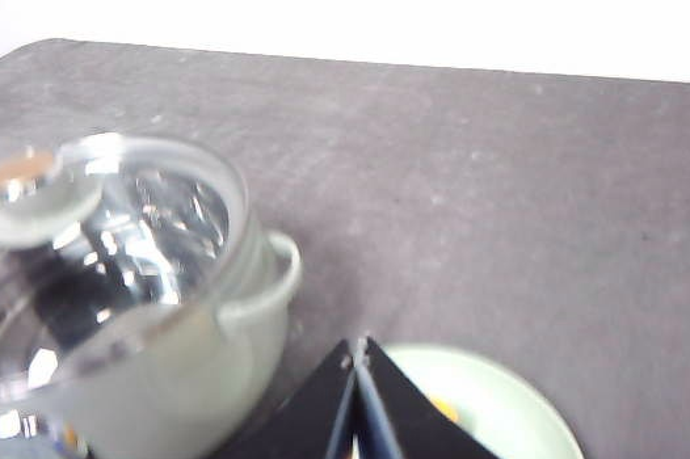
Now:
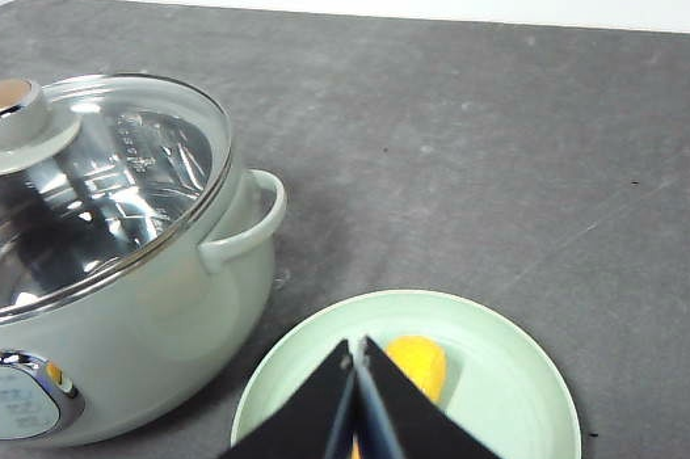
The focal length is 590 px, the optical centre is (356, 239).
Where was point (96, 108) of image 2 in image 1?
[115, 168]
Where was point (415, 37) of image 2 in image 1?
[424, 85]
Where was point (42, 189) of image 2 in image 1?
[60, 245]
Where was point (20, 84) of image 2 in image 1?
[45, 157]
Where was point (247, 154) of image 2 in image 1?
[260, 204]
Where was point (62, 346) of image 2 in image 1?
[81, 414]
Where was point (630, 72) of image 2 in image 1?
[637, 123]
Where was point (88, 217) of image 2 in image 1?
[103, 269]
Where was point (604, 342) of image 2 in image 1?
[617, 405]
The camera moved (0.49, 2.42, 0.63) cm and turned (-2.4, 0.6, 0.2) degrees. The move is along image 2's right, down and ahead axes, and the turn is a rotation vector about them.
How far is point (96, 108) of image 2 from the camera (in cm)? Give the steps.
Match in image 1: (115, 168)
Lens distortion: small
Without the rotation = (115, 168) rotated by (2.4, -0.6, -0.2) degrees = (106, 143)
Parallax in y = 143 - 108 = 35 px
Pixels from centre = 143 - 239 = -96 px
Depth = (focal length · move down - pixels from centre · move ahead) / parallax = (590 · 2.42 - (-96) · 0.63) / 35 = (1427.8 - (-60.48)) / 35 = 1488.28 / 35 = 42.5 cm
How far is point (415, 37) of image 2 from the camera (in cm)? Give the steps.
Match in image 1: (424, 85)
Lens distortion: small
Without the rotation = (424, 85) rotated by (2.4, -0.6, -0.2) degrees = (418, 58)
Parallax in y = 58 - 37 = 21 px
Pixels from centre = 58 - 239 = -181 px
Depth = (focal length · move down - pixels from centre · move ahead) / parallax = (590 · 2.42 - (-181) · 0.63) / 21 = (1427.8 - (-114.03)) / 21 = 1541.83 / 21 = 73.4 cm
